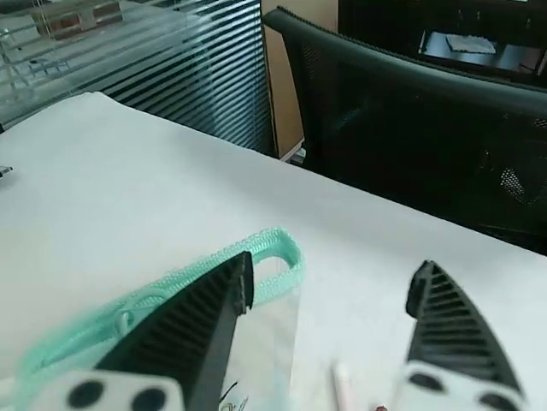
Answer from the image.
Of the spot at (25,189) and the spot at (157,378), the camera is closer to the spot at (157,378).
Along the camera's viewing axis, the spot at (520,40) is 43.5 inches out.
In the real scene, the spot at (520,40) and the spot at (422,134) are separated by 34.5 inches, point to point.
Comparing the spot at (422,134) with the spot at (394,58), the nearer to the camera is the spot at (394,58).
